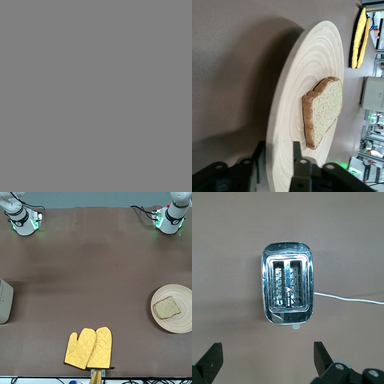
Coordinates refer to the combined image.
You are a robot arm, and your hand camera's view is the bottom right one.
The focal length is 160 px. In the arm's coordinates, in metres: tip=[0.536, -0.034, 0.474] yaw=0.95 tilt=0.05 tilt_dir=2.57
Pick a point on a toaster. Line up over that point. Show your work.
Toaster: at (287, 288)
Spot straight below the gripper: (274, 302)
Gap right in the image ≈ 0.041 m
Gap up in the image ≈ 0.043 m
Image right, in the arm's axes = (cos(yaw), sin(yaw)) = (cos(0.95), sin(0.95)) = (0.582, 0.813)
Image up, in the arm's axes = (-sin(yaw), cos(yaw)) = (-0.813, 0.582)
Move = gap right * image right + gap up * image up = 0.041 * (0.582, 0.813) + 0.043 * (-0.813, 0.582) = (-0.011, 0.058) m
New position = tip + move = (0.536, -0.034) + (-0.011, 0.058) = (0.525, 0.024) m
Distance to move = sqrt((-0.011)^2 + 0.058^2) = 0.059 m
Lined up before moving (within 0.02 m)? 0.059 >= 0.02, so no
